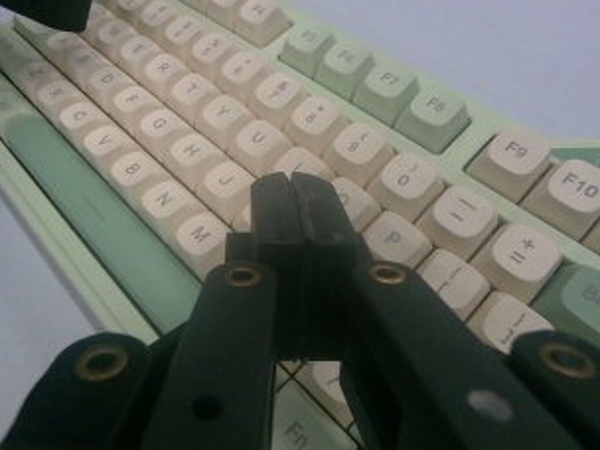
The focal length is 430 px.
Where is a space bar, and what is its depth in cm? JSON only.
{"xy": [152, 277], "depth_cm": 13.0}
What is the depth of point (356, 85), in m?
0.155
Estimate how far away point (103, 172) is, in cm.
15.3
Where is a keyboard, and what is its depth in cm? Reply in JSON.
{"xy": [127, 119], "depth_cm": 16.4}
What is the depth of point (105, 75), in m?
0.176
